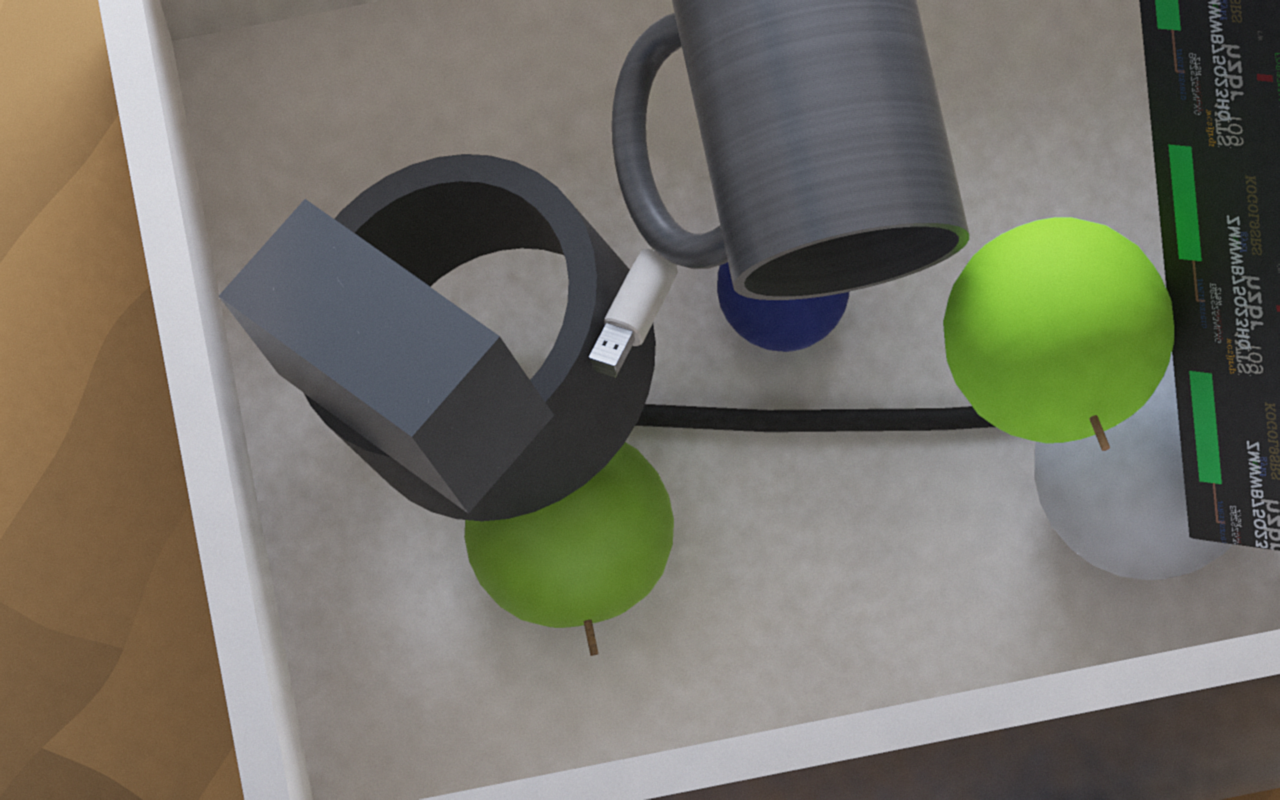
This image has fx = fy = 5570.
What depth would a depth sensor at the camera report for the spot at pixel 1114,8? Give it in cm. Around 168 cm
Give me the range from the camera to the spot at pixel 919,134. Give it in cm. Around 149 cm
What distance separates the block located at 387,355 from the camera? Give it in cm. Around 150 cm
